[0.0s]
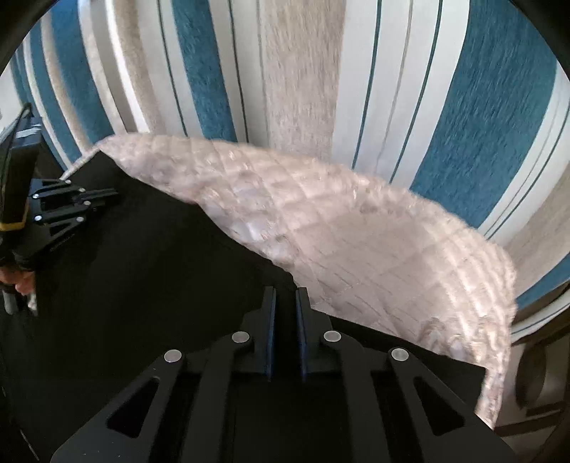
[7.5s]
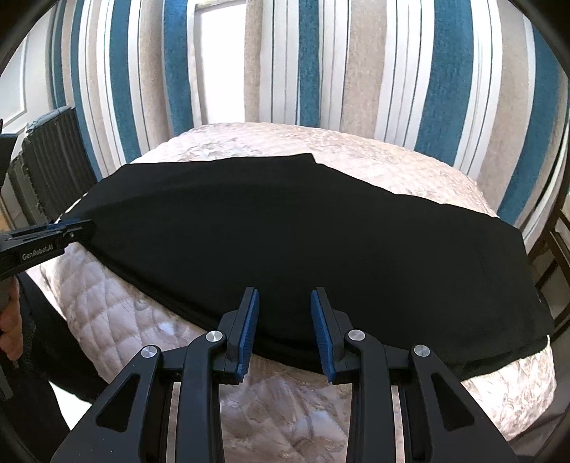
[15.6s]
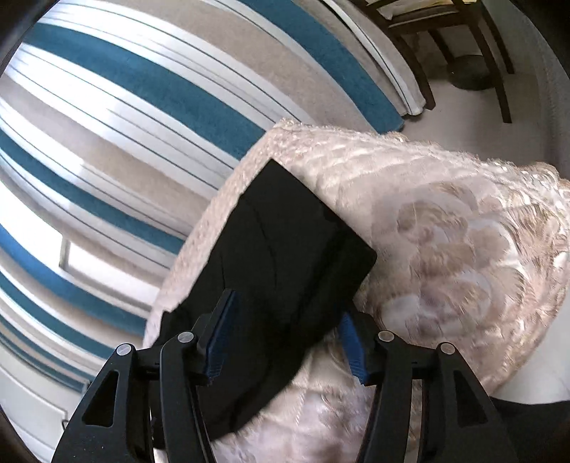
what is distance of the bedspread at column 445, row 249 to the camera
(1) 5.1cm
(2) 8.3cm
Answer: (2) 8.3cm
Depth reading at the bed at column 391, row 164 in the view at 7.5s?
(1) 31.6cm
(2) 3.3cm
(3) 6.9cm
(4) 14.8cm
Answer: (1) 31.6cm
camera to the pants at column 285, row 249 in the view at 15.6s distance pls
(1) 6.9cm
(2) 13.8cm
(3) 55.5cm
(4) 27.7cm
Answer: (2) 13.8cm
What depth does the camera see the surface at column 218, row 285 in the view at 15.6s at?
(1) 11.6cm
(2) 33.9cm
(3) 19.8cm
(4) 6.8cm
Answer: (3) 19.8cm
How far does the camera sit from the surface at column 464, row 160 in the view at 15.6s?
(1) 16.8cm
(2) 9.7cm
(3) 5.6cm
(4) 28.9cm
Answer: (2) 9.7cm
